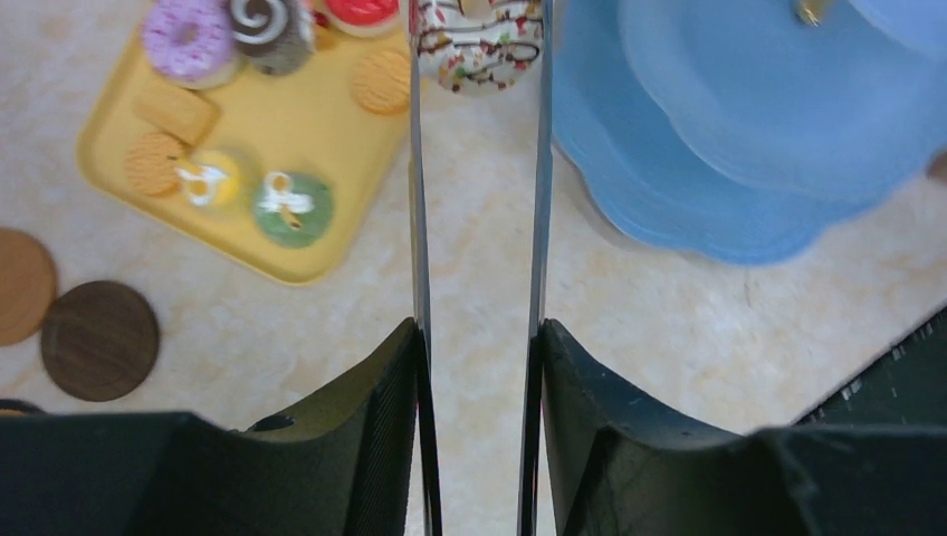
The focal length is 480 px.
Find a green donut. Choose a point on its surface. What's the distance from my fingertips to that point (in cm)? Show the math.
Where the fingertips would meet: pixel (481, 330), depth ≈ 14.9 cm
Green donut: pixel (297, 237), depth ≈ 34.3 cm
Forward = object depth - fingertip depth = 34.3 - 14.9 = 19.4 cm
Right of the fingertips ≈ -13.1 cm
Down from the fingertips ≈ -4.1 cm
Straight-line distance = sqrt(forward^2 + right^2 + down^2) = sqrt(19.4^2 + (-13.1)^2 + (-4.1)^2) = 23.8 cm
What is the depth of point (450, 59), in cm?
17.6
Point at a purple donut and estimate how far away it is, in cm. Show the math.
Location: (185, 30)
Edges: (142, 41), (231, 41)
Apparent size = 231 - 142 = 89 px
True size ≈ 6.3 cm
Distance from the camera = focal length * true size / apparent size = 480 * 6.3 / 89 = 34.0 cm
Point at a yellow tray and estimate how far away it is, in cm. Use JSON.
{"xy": [294, 120], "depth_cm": 36.4}
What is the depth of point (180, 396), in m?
0.358
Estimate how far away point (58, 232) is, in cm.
36.7
